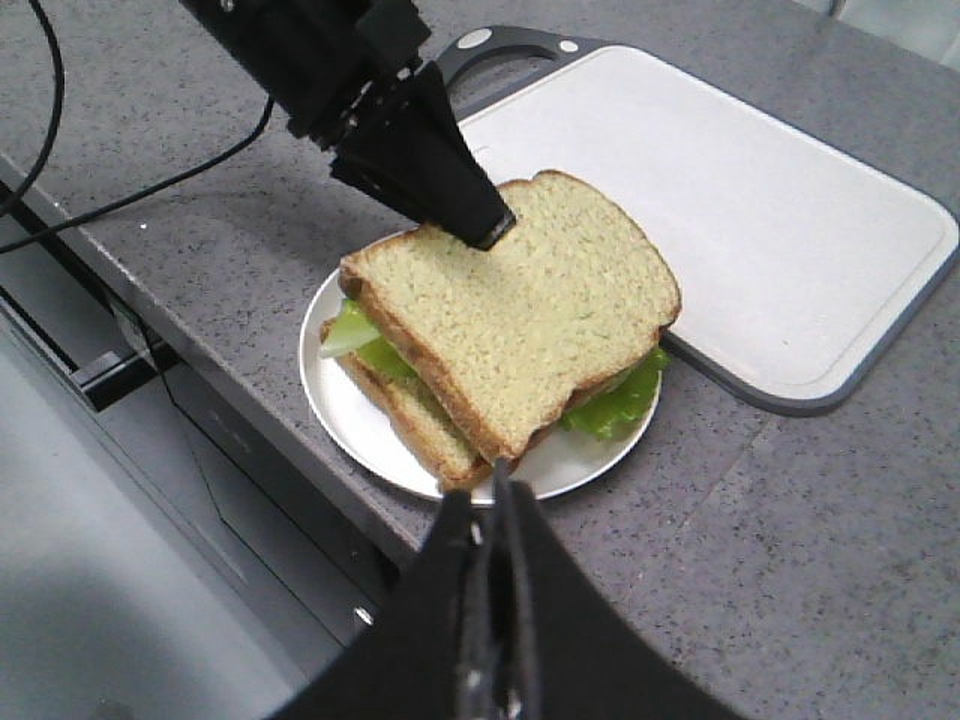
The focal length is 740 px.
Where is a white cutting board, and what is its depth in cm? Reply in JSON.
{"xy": [801, 254], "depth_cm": 46.1}
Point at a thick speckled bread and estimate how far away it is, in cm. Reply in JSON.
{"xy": [515, 330], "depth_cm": 31.9}
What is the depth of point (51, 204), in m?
0.449
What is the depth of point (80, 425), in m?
1.338
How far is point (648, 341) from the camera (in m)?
0.331
